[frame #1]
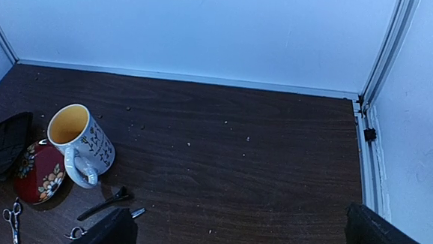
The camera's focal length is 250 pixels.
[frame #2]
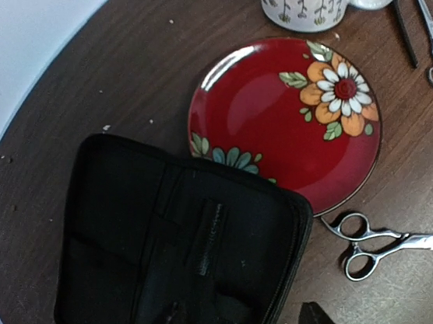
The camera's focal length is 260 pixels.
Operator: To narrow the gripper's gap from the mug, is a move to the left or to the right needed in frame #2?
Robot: right
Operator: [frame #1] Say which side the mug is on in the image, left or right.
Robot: left
